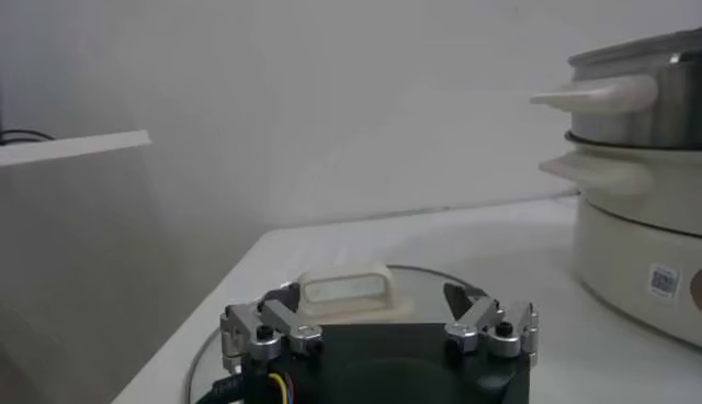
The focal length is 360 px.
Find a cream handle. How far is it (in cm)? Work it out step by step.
Location: (620, 177)
Edges: (541, 163), (651, 183)
Span in pixels = √((651 − 541)² + (183 − 163)²) = 112 px
Real span ≈ 8.6 cm
Distance from the camera = focal length × real span / span in pixels = 360 × 8.6 / 112 = 27.6 cm
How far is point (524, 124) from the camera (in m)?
0.62
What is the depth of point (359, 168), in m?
0.66
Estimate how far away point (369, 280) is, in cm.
43.9
